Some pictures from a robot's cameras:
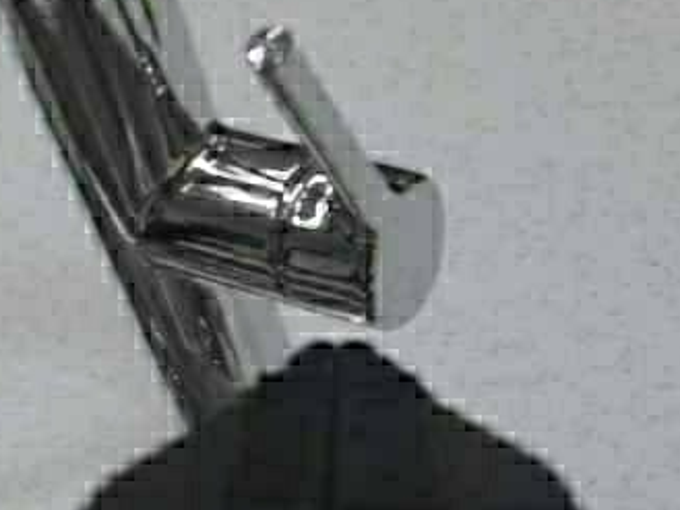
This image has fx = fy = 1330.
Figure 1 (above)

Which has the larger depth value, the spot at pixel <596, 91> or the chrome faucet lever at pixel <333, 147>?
the spot at pixel <596, 91>
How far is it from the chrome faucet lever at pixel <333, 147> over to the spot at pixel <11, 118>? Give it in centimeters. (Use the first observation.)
approx. 45.2 cm
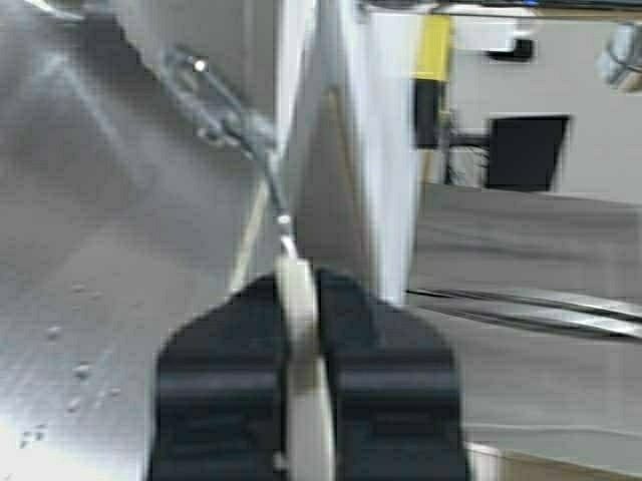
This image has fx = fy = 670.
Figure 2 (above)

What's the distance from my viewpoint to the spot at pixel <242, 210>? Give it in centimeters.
approx. 38.3 cm
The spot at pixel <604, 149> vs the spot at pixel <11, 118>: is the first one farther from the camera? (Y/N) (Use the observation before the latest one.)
N
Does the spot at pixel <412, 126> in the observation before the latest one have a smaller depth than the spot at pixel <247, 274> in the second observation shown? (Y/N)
N
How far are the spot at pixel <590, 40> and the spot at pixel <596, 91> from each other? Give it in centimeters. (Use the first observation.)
approx. 4.0 cm
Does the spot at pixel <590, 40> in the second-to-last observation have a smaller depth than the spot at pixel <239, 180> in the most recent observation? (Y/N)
N
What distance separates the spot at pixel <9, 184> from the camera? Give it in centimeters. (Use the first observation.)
approx. 64.6 cm
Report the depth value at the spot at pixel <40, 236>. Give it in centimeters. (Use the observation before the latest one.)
approx. 61.6 cm
